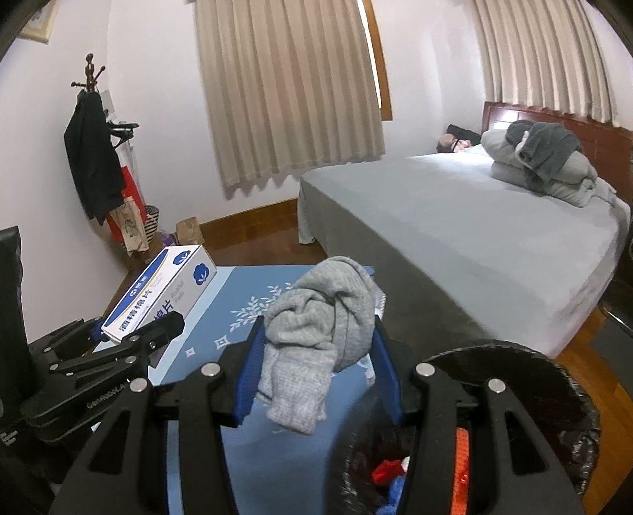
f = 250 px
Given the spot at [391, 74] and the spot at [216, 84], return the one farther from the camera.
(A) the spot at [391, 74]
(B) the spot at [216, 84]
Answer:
(A)
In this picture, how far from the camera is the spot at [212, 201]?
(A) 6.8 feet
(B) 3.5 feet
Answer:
(A)
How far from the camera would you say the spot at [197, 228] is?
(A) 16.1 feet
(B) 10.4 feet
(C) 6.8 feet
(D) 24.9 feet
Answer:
(C)
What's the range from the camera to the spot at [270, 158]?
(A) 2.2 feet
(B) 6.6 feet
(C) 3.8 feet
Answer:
(B)
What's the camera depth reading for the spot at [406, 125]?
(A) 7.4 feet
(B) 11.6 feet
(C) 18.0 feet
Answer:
(A)
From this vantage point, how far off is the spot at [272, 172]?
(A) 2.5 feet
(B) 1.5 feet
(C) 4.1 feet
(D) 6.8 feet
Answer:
(D)
